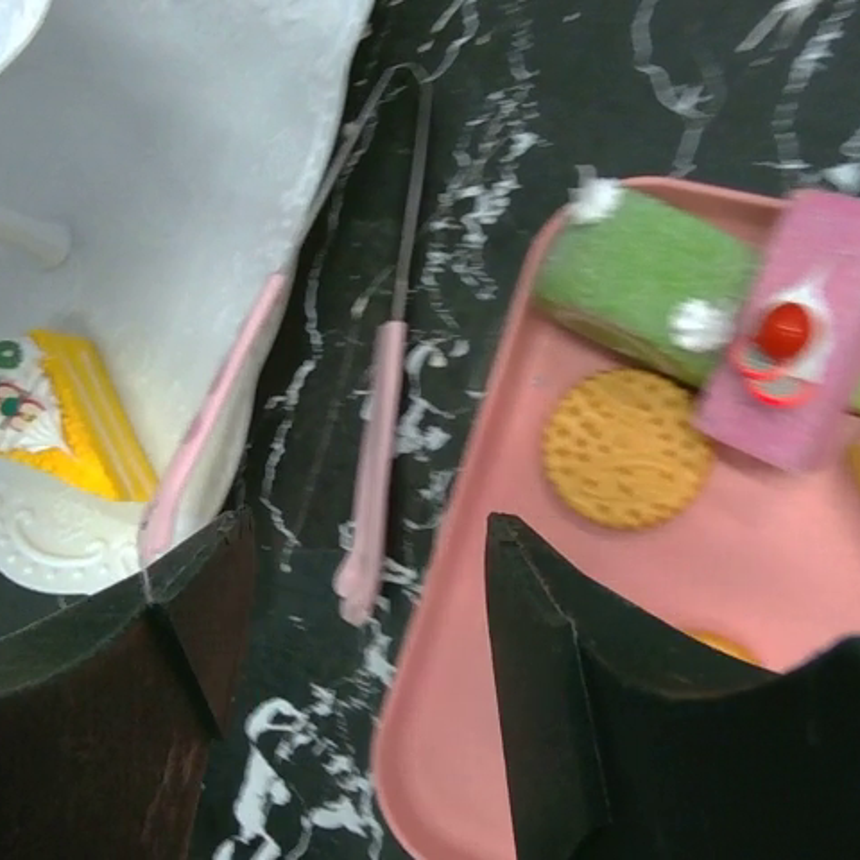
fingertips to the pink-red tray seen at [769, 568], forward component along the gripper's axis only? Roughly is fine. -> 3 centimeters.
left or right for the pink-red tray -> From what I can see, right.
